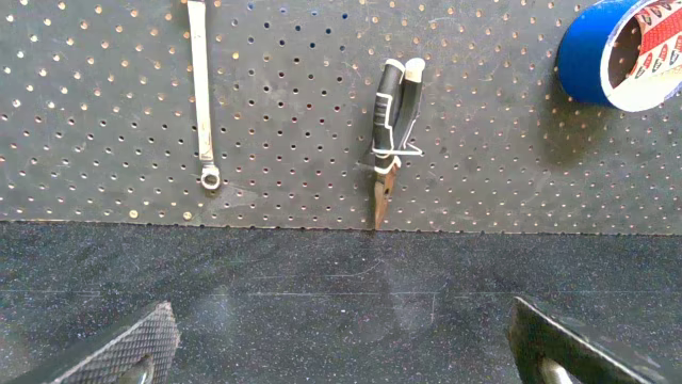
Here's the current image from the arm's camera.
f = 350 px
How much must you move, and which ways, to put your fingers on the wrench @ (200,96)? Measure in meters. Answer: left 0.131 meters / up 0.016 meters / forward 0.226 meters
Relative to where the hand is now, is the pliers @ (389,127) left or right? Answer: right
Looking down the gripper's axis, how far ahead of the tips is the pliers @ (389,127)? Measure in meters. Answer: 0.226 meters
